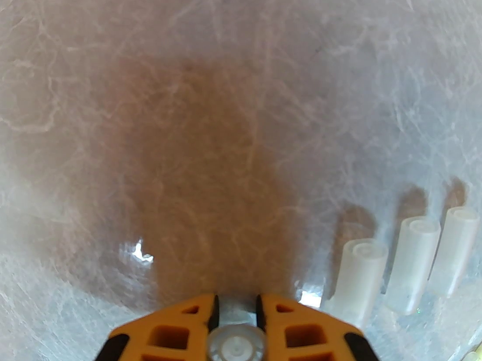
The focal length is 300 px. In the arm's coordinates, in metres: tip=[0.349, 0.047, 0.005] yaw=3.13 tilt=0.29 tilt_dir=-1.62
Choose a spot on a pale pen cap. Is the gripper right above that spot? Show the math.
Pale pen cap: pixel (235, 348)
Going straight down, the gripper lands at: (214, 290)
Gap right in the image ≈ 0.005 m
Gap up in the image ≈ 0.004 m
Image right, in the arm's axes = (cos(yaw), sin(yaw)) = (cos(3.13), sin(3.13)) = (-1.000, 0.012)
Image up, in the arm's axes = (-sin(yaw), cos(yaw)) = (-0.012, -1.000)
Move = gap right · image right + gap up · image up = 0.005 · (-1.000, 0.012) + 0.004 · (-0.012, -1.000) = (-0.005, -0.004) m
New position = tip + move = (0.349, 0.047) + (-0.005, -0.004) = (0.344, 0.043) m
Length of the move = √((-0.005)² + (-0.004)²) = 0.006 m
Lined up (within 0.02 m)? 0.006 < 0.02, so yes
